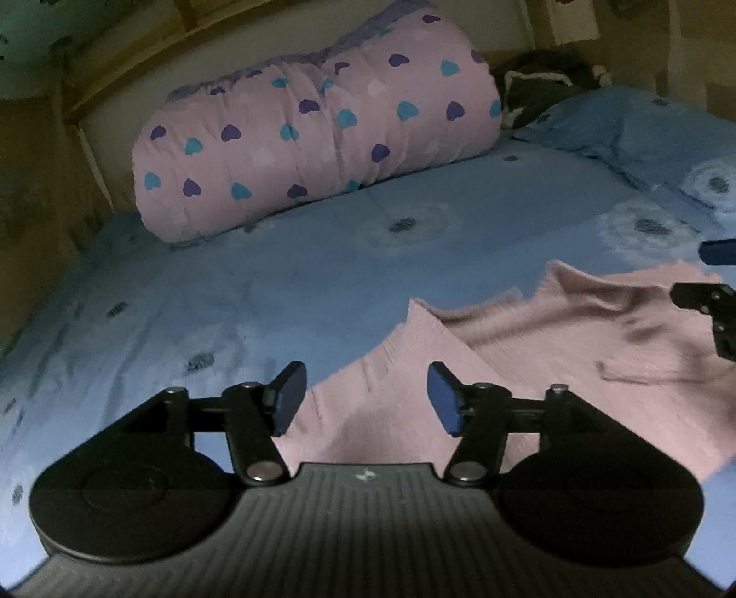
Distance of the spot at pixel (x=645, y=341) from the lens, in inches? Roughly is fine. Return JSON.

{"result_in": 8}

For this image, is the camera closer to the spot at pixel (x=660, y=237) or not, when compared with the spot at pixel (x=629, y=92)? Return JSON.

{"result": true}

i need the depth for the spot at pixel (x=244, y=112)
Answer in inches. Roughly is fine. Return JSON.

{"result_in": 24}

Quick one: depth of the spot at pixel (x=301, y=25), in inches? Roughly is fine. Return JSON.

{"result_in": 36}

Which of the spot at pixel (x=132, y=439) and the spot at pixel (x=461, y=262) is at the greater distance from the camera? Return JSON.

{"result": "spot at pixel (x=461, y=262)"}

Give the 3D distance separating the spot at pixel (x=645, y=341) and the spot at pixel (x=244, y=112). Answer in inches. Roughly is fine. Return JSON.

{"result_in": 29}

